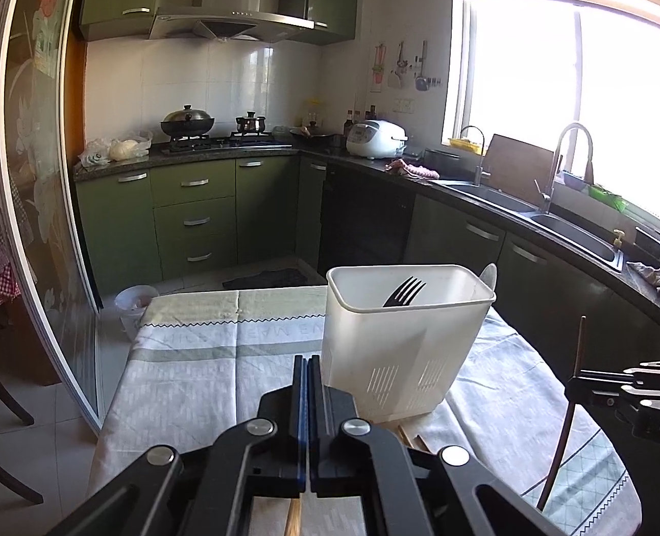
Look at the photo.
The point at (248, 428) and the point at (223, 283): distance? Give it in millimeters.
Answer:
1839 mm
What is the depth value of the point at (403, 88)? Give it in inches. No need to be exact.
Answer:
66 in
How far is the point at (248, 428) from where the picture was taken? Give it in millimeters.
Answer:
75 mm
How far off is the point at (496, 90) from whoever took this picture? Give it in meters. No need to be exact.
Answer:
1.32 m
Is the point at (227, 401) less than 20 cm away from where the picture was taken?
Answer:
Nope
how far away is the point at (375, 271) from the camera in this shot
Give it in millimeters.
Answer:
271 mm
